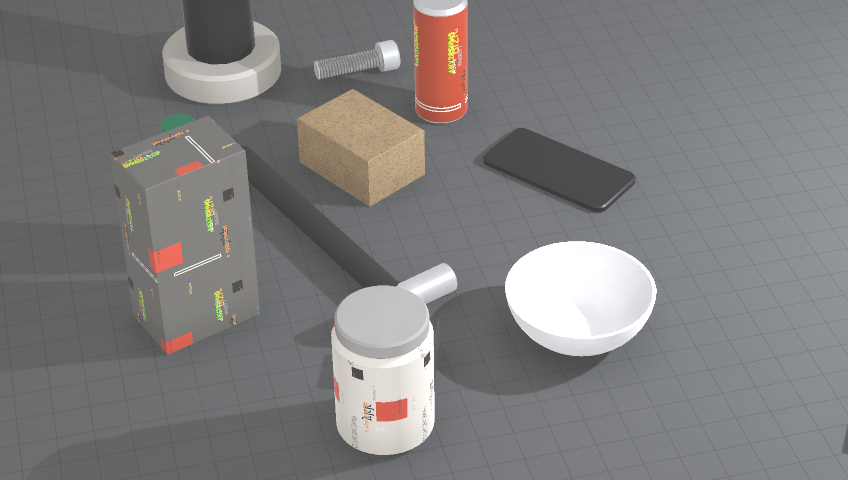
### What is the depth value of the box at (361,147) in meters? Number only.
1.70

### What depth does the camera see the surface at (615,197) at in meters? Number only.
1.71

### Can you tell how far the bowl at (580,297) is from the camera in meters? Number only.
1.59

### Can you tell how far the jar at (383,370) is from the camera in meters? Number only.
1.39

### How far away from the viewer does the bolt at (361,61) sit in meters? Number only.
1.87

